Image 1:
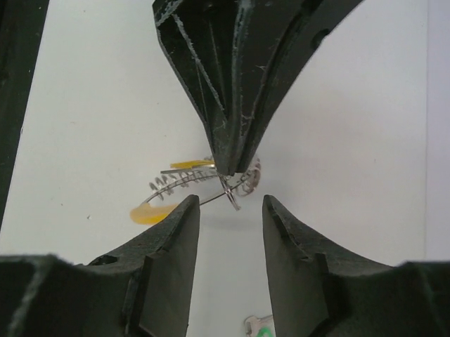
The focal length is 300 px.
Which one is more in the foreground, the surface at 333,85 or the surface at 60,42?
the surface at 60,42

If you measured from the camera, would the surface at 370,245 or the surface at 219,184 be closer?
the surface at 219,184

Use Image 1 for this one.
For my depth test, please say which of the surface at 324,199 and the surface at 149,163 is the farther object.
the surface at 324,199

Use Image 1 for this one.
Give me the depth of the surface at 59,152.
29.6 centimeters

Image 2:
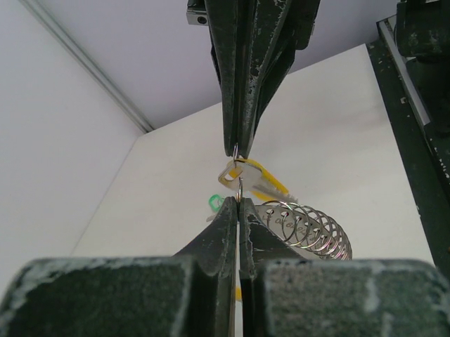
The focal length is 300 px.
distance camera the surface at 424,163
38.7 centimeters

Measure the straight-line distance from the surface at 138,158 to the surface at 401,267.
87.2 centimeters

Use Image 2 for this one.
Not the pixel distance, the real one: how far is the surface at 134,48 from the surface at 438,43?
70.8 centimeters

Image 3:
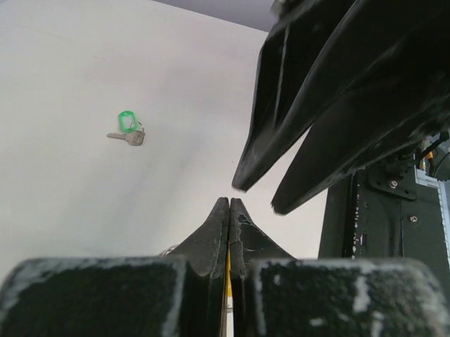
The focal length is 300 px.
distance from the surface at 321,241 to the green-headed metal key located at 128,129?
30.9 centimeters

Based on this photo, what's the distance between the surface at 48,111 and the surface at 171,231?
27.1 centimeters

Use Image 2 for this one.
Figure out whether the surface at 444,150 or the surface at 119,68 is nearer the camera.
the surface at 444,150

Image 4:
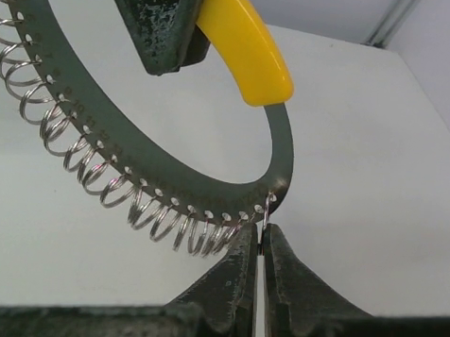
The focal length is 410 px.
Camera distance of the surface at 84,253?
34.1 centimeters

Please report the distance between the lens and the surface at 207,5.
12.5 centimeters

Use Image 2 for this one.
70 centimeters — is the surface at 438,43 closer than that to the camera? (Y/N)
Y

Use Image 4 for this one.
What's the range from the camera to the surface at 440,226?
51.5 centimeters

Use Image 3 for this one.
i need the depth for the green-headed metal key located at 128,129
44.5 centimeters

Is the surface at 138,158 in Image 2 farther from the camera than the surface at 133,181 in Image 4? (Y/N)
Y

